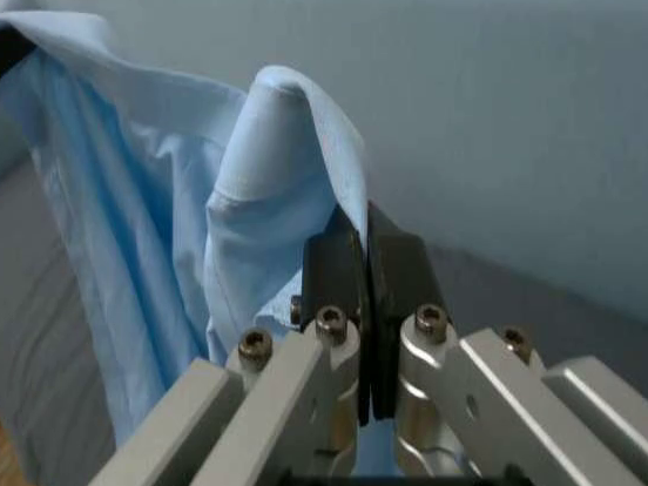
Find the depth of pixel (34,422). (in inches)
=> approximately 24.4 in
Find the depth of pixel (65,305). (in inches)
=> approximately 29.1 in
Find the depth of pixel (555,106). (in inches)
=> approximately 18.1 in
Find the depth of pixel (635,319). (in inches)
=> approximately 20.9 in
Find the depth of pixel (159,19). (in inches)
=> approximately 31.3 in
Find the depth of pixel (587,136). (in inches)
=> approximately 17.9 in
